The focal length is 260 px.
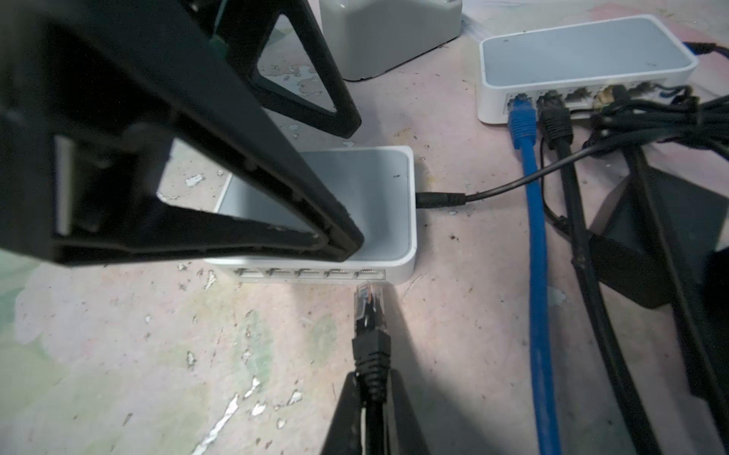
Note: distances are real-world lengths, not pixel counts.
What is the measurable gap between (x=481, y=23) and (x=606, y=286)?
0.249 meters

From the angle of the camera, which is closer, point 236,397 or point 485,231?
point 236,397

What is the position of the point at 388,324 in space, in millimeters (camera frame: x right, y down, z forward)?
(9, 38, 121)

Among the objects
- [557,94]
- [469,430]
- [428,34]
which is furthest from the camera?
[428,34]

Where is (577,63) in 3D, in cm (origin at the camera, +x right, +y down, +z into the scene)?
(12.2, -9.7, 15.2)

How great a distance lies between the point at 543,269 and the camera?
0.109 meters

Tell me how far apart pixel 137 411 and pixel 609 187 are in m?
0.261

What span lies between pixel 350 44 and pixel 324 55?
8.7 cm

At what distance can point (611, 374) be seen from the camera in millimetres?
92

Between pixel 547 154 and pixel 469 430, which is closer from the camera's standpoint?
pixel 469 430

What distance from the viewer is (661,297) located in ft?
0.345

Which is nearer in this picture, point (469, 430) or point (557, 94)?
point (469, 430)

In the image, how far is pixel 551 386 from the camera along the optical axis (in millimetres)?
92

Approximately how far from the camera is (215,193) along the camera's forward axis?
6.70 inches

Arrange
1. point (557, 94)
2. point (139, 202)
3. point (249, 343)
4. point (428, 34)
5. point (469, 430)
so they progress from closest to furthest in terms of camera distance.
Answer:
point (139, 202)
point (469, 430)
point (249, 343)
point (557, 94)
point (428, 34)

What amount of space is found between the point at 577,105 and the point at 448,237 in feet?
0.362

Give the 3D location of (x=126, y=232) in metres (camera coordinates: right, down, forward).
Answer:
(-0.060, -0.001, 0.063)

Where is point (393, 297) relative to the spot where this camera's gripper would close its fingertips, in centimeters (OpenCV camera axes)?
(1.2, -2.3, 3.2)

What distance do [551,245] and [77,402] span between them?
0.237 m

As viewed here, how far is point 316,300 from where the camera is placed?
0.423 ft

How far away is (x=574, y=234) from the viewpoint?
11.5 centimetres

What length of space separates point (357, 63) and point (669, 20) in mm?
275

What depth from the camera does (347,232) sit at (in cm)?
8.8

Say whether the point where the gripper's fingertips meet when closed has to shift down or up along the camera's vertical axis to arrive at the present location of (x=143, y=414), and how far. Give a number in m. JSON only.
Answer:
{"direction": "down", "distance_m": 0.022}

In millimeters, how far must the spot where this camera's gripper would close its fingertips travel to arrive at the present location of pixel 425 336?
35

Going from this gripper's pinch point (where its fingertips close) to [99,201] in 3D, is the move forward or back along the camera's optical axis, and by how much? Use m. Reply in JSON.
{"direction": "back", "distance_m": 0.035}

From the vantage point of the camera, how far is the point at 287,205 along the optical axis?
2.89 inches
